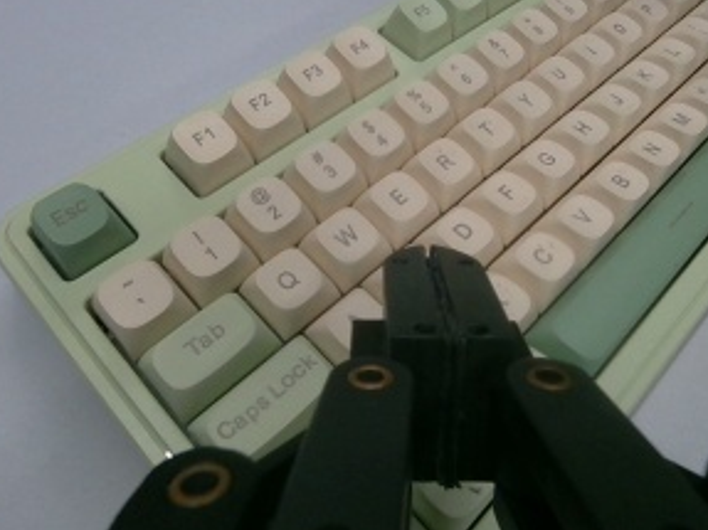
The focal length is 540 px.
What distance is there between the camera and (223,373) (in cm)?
11.8

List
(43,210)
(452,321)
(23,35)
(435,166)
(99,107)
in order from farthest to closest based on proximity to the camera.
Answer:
1. (23,35)
2. (99,107)
3. (435,166)
4. (43,210)
5. (452,321)

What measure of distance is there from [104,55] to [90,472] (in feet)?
0.534

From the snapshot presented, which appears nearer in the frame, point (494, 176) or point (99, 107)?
point (494, 176)

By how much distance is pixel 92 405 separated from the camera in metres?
0.144

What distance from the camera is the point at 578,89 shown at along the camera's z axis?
0.171 meters

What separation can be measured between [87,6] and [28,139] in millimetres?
79

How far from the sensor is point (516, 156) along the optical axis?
0.159 m

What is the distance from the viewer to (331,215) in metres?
0.139

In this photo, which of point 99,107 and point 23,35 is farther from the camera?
point 23,35

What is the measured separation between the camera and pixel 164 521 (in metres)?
0.054

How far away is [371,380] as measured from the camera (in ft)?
0.229

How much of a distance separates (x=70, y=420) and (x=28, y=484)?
0.017m

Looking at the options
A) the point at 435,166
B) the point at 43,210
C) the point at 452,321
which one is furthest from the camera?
the point at 435,166

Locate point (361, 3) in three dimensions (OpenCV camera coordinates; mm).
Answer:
(4, -118, 240)

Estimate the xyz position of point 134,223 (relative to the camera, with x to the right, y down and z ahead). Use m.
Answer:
(-0.056, -0.011, 0.139)

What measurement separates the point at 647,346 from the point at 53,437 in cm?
15.2

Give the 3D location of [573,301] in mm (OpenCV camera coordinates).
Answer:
(55, 9, 132)

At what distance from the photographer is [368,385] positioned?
6.7cm

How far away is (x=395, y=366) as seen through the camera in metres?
0.069

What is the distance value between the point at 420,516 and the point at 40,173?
0.165 metres

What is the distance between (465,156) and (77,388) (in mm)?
124

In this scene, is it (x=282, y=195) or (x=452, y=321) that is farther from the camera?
(x=282, y=195)
